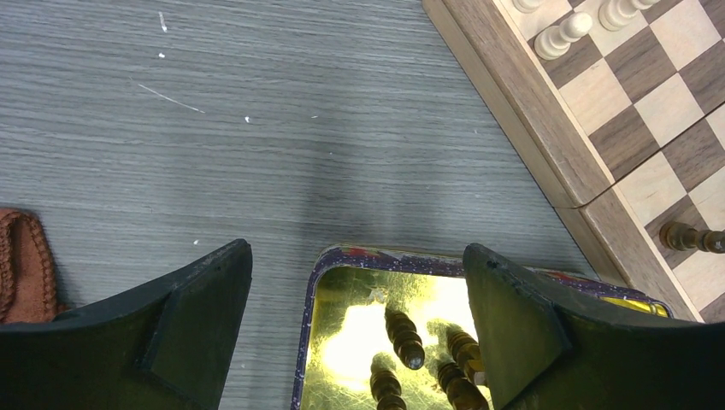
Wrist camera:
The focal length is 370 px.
Operator: For this image, determine the depth of point (x=465, y=72). Report lengths in metres. Roughly is fine.
Robot: 0.21 m.
Operator: What distance is point (x=663, y=187) from the camera at? Report lengths in metres. Roughly is fine.
Robot: 0.20 m.
Operator: Between point (x=465, y=72) and point (x=588, y=383), what's the distance? Report lengths in metres. Roughly is fine.
Robot: 0.18 m.
Operator: Tell me the distance between the camera and point (x=197, y=26). Report lengths in metres. Roughly is fine.
Robot: 0.19 m.
Operator: What distance is point (x=320, y=99) from the camera at? Report lengths in metres. Roughly is fine.
Robot: 0.20 m.
Operator: Measure the straight-line distance from point (x=197, y=26) to point (x=91, y=211). Report lengths in metres. Roughly is fine.
Robot: 0.11 m.
